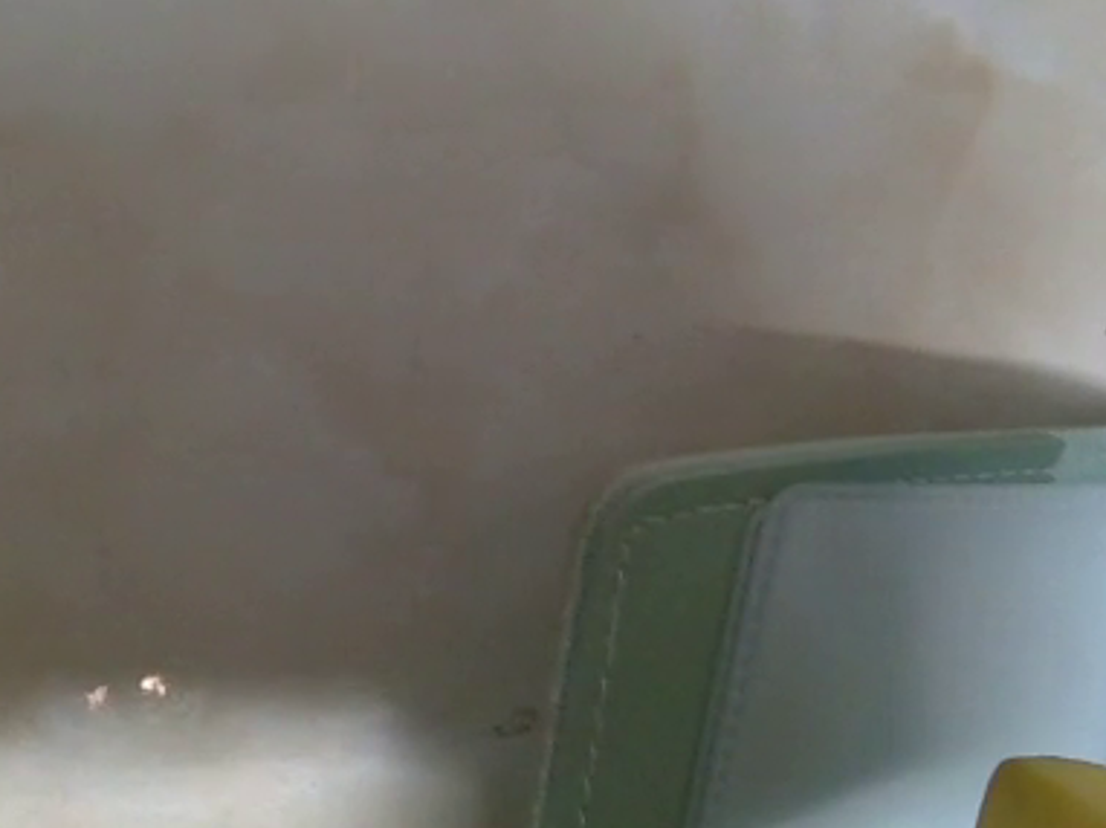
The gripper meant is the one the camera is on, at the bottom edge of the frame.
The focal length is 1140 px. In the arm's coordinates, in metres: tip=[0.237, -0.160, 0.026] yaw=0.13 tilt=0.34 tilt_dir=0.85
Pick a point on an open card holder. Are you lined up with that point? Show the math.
Open card holder: pixel (884, 731)
Where the gripper would land: (368, 716)
Gap right in the picture ≈ 0.055 m
Gap up in the picture ≈ -0.007 m
Picture right, in the arm's axes = (cos(yaw), sin(yaw)) = (cos(0.13), sin(0.13)) = (0.992, 0.130)
Picture up, in the arm's axes = (-sin(yaw), cos(yaw)) = (-0.130, 0.992)
Move = gap right × picture right + gap up × picture up = 0.055 × (0.992, 0.130) + (-0.007) × (-0.130, 0.992) = (0.055, 0.000) m
New position = tip + move = (0.237, -0.160) + (0.055, 0.000) = (0.292, -0.160) m
Length of the move = √(0.055² + 0.000²) = 0.055 m
Lined up (within 0.02 m)? 0.055 ≥ 0.02, so no
